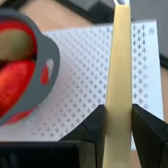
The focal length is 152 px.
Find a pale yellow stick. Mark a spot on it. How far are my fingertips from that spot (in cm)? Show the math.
Where the fingertips would meet: pixel (117, 111), depth ≈ 10.9 cm
Pale yellow stick: pixel (118, 74), depth ≈ 10.7 cm
Forward = object depth - fingertip depth = 10.7 - 10.9 = -0.2 cm
Right of the fingertips ≈ 0.1 cm
Down from the fingertips ≈ -2.6 cm
Total distance = √(forward² + right² + down²) = √((-0.2)² + 0.1² + (-2.6)²) = 2.6 cm
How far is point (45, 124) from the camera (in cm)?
24.4
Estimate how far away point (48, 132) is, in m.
0.239
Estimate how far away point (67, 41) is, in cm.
29.4
